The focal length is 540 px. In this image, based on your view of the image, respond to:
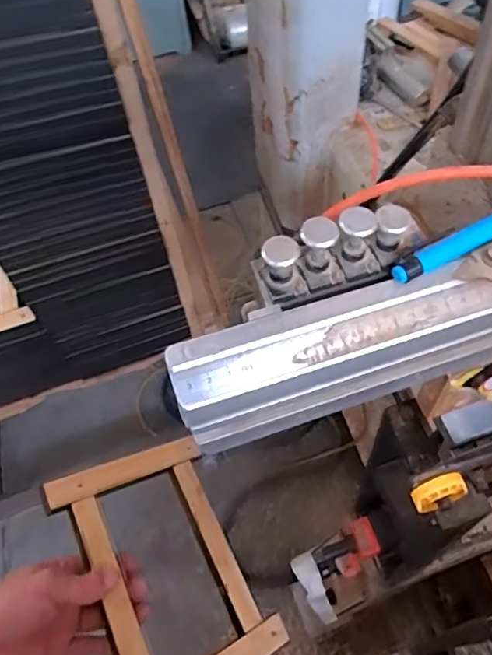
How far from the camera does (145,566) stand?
1467mm

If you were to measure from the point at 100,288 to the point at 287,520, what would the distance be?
97.3 cm

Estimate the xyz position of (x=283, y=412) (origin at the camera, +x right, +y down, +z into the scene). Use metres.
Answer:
(0.023, 0.047, 0.316)

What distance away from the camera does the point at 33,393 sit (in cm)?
90.7

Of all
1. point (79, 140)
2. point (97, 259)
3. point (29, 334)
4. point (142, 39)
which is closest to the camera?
point (142, 39)

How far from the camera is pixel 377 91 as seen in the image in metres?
0.896

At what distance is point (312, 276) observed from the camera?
28.4 cm

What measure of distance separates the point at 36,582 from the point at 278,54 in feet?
2.371

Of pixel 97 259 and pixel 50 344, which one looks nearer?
pixel 97 259

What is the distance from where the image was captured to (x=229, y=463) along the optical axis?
1.578m

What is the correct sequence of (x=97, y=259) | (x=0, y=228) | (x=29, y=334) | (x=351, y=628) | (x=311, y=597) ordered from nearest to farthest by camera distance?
1. (x=0, y=228)
2. (x=97, y=259)
3. (x=29, y=334)
4. (x=311, y=597)
5. (x=351, y=628)

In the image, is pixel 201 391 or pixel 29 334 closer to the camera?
pixel 201 391

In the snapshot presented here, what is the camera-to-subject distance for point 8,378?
2.760 ft

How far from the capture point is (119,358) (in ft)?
2.933

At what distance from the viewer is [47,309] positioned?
0.737m

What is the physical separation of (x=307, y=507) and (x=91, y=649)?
993mm

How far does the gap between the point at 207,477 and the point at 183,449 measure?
3.072 feet

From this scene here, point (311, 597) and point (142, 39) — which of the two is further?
point (311, 597)

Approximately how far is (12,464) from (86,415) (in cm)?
23.4

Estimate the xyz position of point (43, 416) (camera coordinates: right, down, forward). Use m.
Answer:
(-0.603, 0.255, 1.730)

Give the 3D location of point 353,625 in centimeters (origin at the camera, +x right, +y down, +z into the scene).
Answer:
(26.4, 69.8, 137.3)

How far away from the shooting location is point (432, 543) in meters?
0.766

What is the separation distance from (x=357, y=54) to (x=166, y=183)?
1.222 feet
